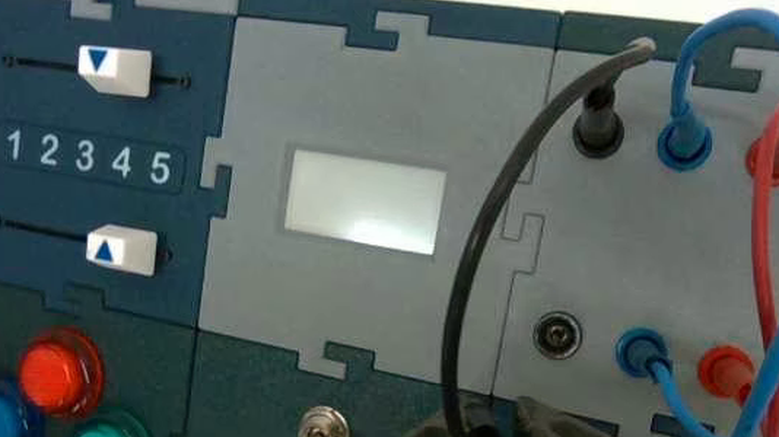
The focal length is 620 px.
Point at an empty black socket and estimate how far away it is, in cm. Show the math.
Position in the image: (556, 337)
Endpoints: (534, 335), (581, 335)
Size in pixels = 581 − 534 = 47 px
Actual size ≈ 1.3 cm
Distance = focal length × actual size / size in pixels = 620 × 1.3 / 47 = 17.1 cm
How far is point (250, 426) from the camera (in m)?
0.200
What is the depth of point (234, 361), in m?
0.200
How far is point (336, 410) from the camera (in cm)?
19.3
